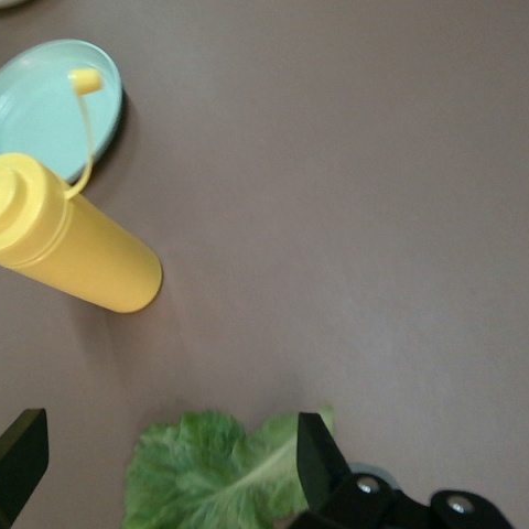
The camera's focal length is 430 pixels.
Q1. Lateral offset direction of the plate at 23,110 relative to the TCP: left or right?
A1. Left, judging by the image.

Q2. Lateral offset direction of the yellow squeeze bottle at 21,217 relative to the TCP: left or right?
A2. Left, judging by the image.

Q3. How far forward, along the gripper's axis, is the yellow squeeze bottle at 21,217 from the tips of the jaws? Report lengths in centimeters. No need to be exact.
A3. I'd say 7 cm.

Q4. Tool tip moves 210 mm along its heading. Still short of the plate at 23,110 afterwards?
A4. yes

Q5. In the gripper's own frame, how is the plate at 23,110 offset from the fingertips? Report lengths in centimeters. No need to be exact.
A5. Using the gripper's own axes, the move from the fingertips to the plate at 23,110 is 19 cm to the left, 20 cm up and 35 cm forward.

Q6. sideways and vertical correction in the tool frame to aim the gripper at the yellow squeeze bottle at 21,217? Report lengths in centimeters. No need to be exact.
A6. You'd move 8 cm to the left and 8 cm up.

